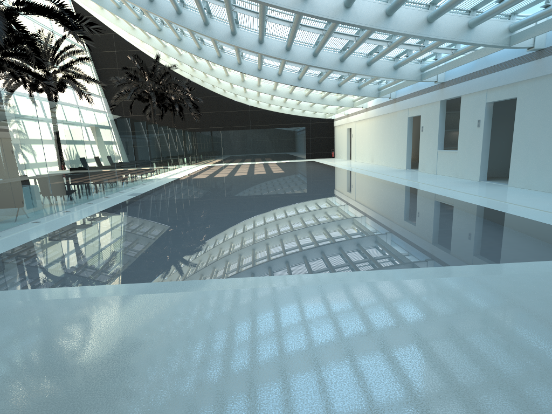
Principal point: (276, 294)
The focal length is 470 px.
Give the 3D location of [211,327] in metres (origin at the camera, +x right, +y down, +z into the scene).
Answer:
(-0.52, 0.26, 3.76)

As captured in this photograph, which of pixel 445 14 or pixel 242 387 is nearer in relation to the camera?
pixel 242 387

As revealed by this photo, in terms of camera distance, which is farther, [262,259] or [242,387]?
[262,259]

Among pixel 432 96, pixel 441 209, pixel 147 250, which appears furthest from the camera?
pixel 432 96

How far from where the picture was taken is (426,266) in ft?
17.8

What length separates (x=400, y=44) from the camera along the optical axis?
42.6 feet

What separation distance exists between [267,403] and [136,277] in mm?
3428

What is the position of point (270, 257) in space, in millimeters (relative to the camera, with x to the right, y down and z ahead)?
(-68, -489, 6203)

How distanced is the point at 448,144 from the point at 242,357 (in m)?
18.7

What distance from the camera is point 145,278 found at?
5450mm

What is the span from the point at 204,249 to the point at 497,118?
12472mm

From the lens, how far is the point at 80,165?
43.9ft

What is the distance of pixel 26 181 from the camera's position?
1025cm

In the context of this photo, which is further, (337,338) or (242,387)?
(337,338)

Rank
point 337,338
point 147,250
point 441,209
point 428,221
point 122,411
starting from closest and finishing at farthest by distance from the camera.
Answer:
point 122,411, point 337,338, point 147,250, point 428,221, point 441,209

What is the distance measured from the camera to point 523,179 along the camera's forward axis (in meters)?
12.1

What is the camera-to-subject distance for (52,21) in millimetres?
31600

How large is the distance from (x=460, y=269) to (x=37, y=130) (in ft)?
33.2

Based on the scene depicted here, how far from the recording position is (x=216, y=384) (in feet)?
9.36

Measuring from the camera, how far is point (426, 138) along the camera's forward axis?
18.8 m

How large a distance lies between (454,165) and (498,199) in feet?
21.5

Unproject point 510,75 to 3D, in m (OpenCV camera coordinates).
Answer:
(6.18, -5.77, 12.36)

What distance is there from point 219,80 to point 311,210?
25718 millimetres
